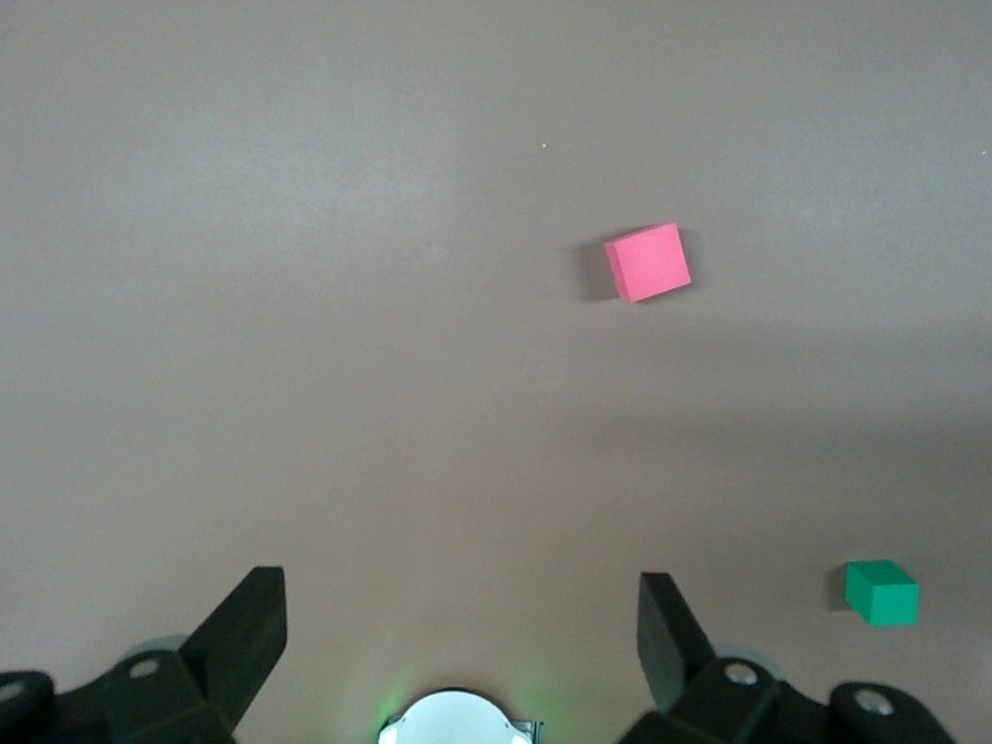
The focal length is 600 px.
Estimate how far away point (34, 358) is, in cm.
65.3
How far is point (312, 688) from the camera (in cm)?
73.7
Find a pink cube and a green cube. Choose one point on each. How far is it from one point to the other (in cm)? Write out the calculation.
Pink cube: at (647, 259), depth ≈ 56.2 cm
Green cube: at (884, 592), depth ≈ 63.9 cm
Difference in the image plane ≈ 43.8 cm
Depth difference = 63.9 - 56.2 = 7.7 cm
Total distance = √(difference in the image plane² + depth difference²) = √(43.8² + 7.7²) = 44.5 cm
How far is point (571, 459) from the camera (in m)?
0.666
